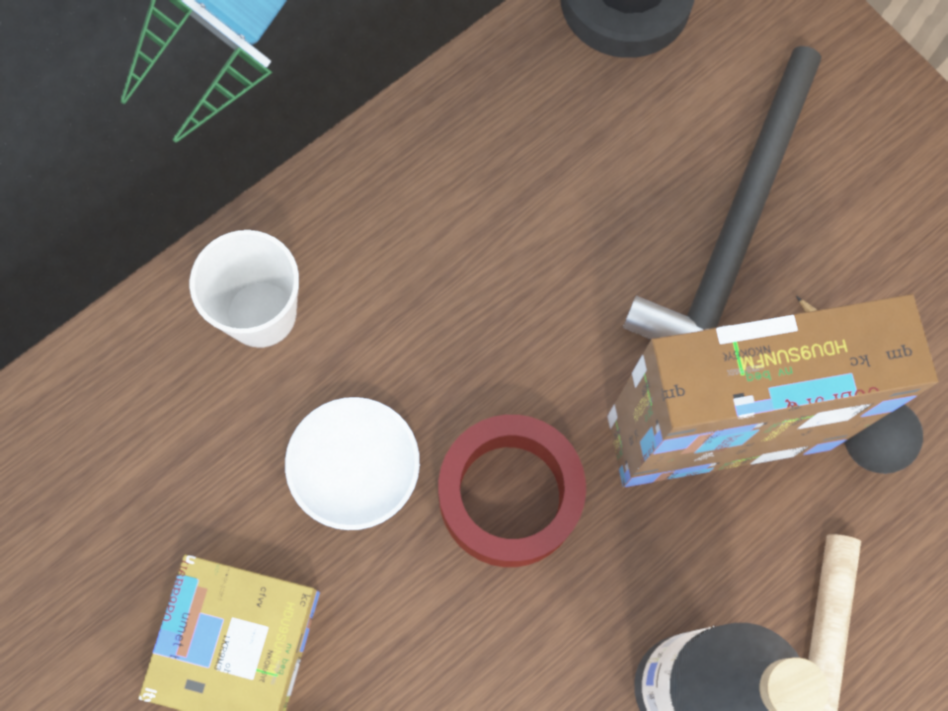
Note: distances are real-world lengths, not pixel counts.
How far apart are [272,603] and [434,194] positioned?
351 millimetres

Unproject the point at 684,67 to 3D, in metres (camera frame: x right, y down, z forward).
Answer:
(0.177, -0.242, 1.021)

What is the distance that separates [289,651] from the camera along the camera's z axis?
0.848 meters

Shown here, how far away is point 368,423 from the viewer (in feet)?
3.039

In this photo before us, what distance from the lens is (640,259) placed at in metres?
0.976

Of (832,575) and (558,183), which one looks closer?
(832,575)

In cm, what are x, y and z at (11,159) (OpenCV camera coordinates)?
(-40.0, -16.9, 105.0)

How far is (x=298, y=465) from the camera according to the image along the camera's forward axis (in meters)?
0.910

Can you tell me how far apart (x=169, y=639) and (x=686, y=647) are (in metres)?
0.361

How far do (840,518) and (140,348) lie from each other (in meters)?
0.556

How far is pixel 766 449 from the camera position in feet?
2.860

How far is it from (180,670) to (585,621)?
293mm

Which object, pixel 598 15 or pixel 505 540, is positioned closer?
pixel 505 540

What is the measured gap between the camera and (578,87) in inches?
39.95

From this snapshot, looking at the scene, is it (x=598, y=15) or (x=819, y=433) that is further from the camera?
(x=598, y=15)

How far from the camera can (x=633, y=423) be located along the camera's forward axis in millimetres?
837

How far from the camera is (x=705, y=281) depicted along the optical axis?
94.9 cm
